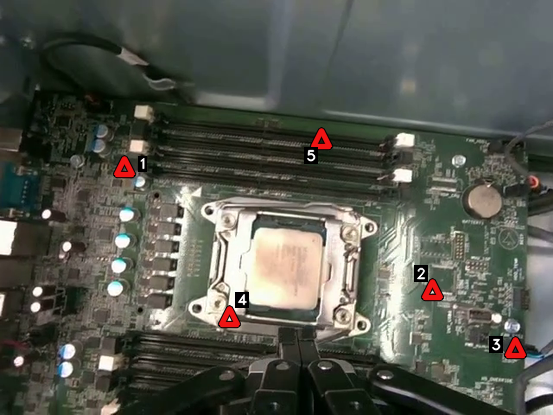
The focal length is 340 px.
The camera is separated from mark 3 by 19.2 cm.
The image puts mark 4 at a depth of 19.1 cm.
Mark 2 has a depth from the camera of 19.8 cm.
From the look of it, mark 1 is 20.3 cm from the camera.
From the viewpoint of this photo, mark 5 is 20.5 cm away.
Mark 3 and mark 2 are 5.4 cm apart.
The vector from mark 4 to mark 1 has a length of 10.8 cm.
